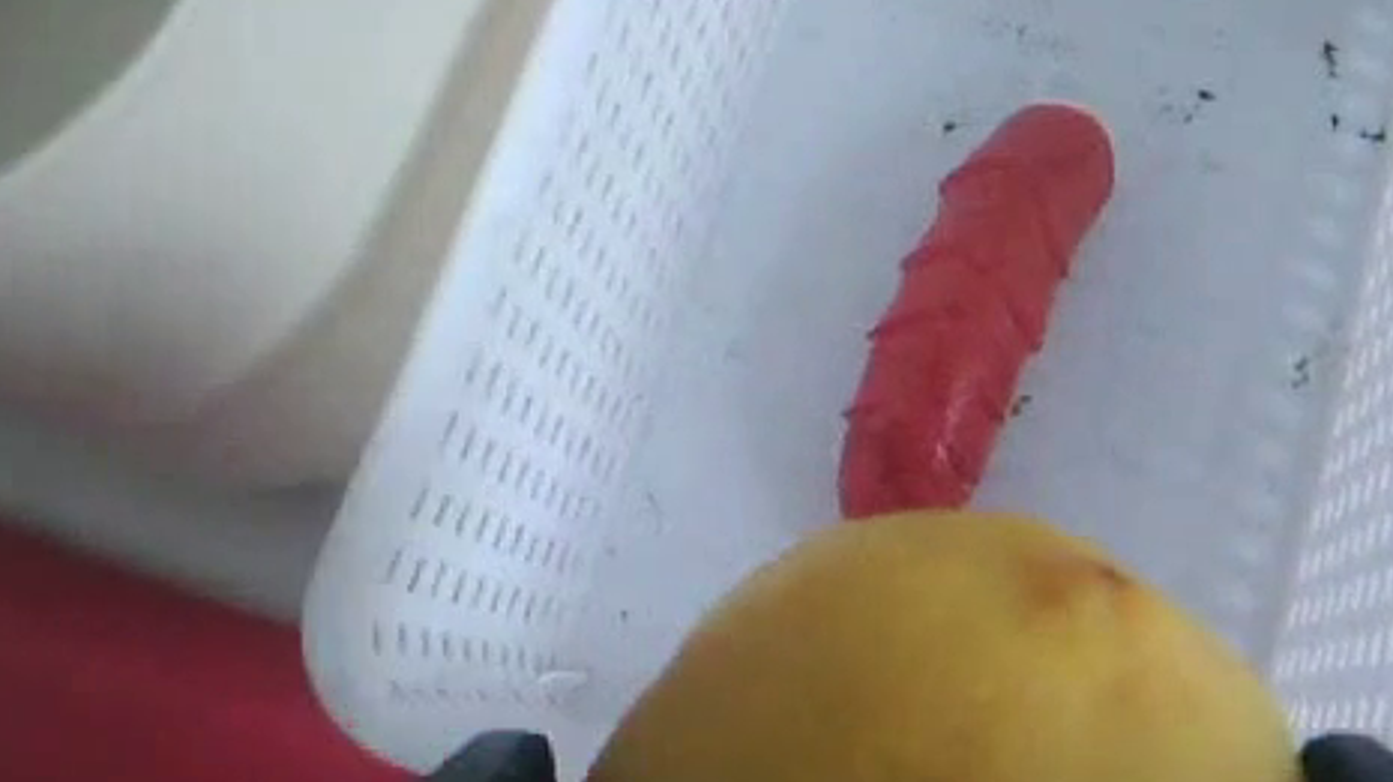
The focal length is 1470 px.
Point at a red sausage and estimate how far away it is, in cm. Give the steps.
Position in the image: (966, 322)
Edges: (902, 285), (1038, 347)
Apparent size = √((1038 − 902)² + (347 − 285)²) = 149 px
True size ≈ 2.7 cm
Depth = focal length × true size / apparent size = 1470 × 2.7 / 149 = 26.6 cm
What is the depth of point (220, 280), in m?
0.191
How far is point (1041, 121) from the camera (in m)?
0.282
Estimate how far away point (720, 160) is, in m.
0.290
